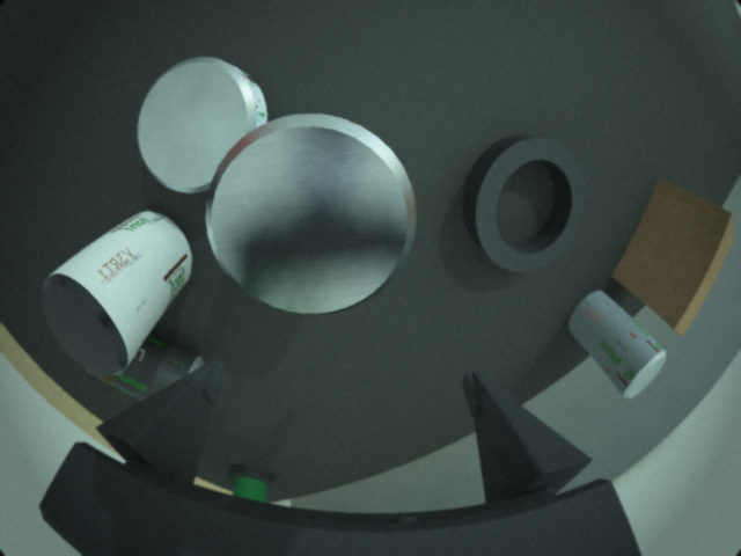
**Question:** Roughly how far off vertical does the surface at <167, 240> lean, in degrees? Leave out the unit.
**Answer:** 0

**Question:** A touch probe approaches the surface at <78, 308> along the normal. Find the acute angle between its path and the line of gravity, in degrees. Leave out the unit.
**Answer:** 0

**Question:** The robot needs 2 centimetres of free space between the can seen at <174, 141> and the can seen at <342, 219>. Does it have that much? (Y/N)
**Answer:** N

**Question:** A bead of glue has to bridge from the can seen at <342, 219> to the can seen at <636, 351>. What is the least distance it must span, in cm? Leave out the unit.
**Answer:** 27

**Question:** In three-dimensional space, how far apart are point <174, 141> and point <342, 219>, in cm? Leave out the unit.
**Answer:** 13

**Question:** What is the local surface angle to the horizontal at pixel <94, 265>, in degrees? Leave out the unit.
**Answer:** 90

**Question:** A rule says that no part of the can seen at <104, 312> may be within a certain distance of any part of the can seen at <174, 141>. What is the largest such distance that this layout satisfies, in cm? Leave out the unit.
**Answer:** 4

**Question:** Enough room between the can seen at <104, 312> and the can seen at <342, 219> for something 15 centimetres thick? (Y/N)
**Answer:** N

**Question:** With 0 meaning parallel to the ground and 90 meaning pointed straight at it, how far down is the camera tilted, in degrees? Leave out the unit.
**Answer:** 60

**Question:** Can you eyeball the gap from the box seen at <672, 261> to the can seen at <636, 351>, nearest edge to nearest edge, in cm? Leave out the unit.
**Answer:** 2

